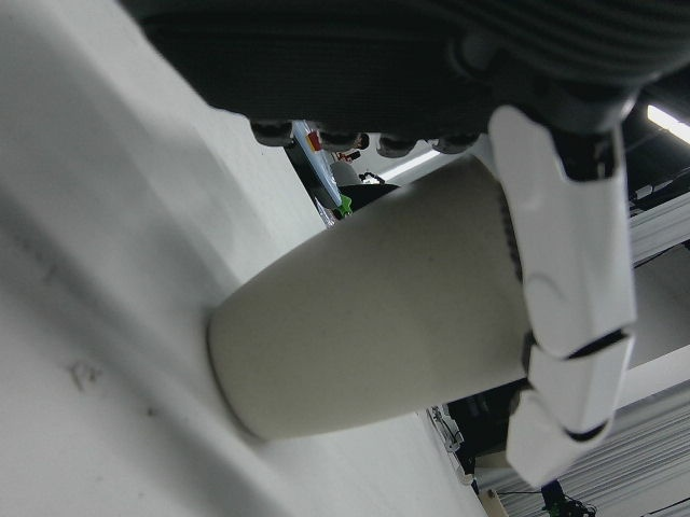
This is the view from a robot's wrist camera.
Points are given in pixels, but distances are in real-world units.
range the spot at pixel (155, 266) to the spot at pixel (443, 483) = 0.589 m.
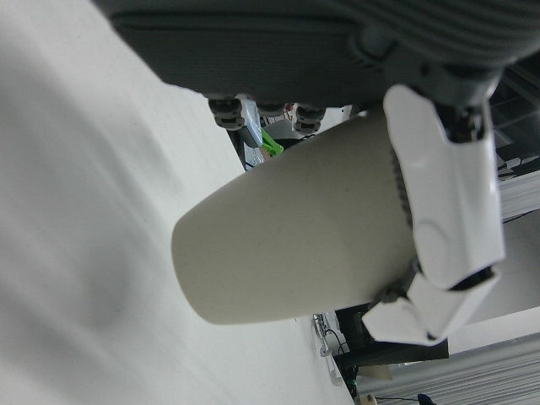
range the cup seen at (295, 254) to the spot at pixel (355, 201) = 0.027 m.
